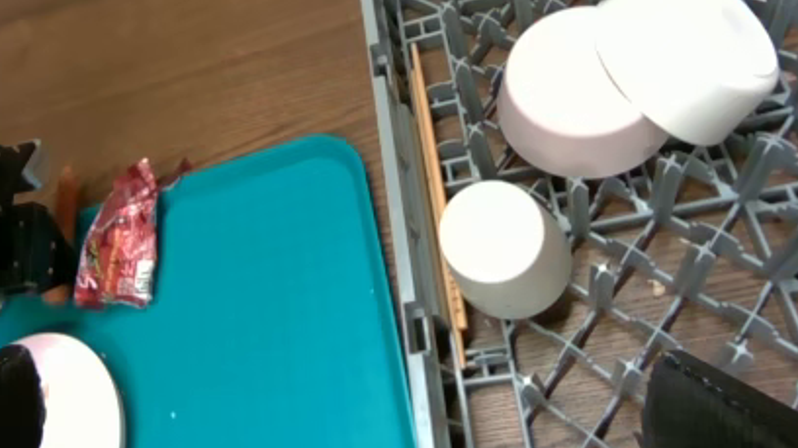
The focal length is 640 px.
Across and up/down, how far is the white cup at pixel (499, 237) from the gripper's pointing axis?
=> Right 8 cm and down 11 cm
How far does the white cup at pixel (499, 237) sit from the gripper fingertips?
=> ~26 cm
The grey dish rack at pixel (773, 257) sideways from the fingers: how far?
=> Right 26 cm
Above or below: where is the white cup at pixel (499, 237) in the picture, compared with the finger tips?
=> Above
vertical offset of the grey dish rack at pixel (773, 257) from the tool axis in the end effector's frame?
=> Down 14 cm
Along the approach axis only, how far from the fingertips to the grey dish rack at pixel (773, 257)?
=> ~24 cm
